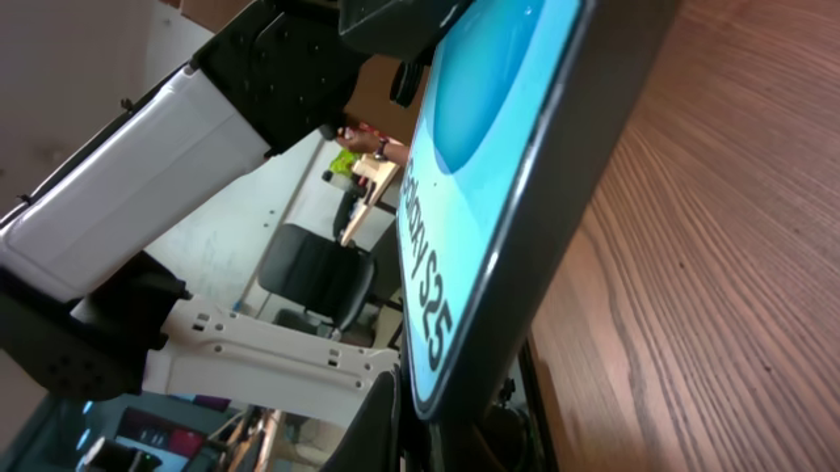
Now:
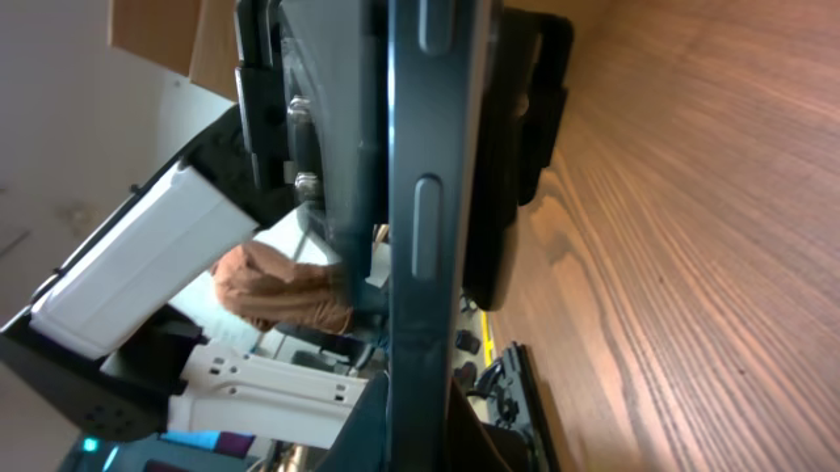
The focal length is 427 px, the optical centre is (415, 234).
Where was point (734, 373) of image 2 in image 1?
[758, 369]
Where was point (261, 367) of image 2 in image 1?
[249, 327]
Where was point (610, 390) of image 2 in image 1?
[615, 375]
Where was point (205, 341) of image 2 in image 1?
[188, 296]
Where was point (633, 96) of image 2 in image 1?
[664, 66]
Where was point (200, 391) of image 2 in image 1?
[182, 347]
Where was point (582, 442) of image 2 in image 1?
[579, 426]
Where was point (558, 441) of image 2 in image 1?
[553, 422]
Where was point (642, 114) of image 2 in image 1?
[673, 86]
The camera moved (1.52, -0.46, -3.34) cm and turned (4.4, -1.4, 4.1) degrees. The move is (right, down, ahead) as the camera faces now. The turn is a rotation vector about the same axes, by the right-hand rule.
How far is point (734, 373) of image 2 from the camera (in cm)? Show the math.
Same point in image 1: (758, 369)
Lens distortion: small
Corrected for the turn = (758, 369) rotated by (-4.4, 1.4, -4.1) degrees = (795, 382)
Parallax in x = 795 - 734 = 61 px
Pixels from centre = 795 - 415 = 380 px
Depth = (focal length * move right - pixels from centre * move ahead) / parallax = (427 * 1.52 - 380 * (-3.34)) / 61 = (649.04 - (-1269.2)) / 61 = 1918.24 / 61 = 31.4 cm
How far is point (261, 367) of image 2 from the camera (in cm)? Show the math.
Same point in image 1: (249, 327)
Lens distortion: small
Corrected for the turn = (249, 327) rotated by (-4.4, 1.4, -4.1) degrees = (266, 372)
Parallax in x = 266 - 261 = 5 px, too small to triangulate
Estimated depth ~ 35.9 cm
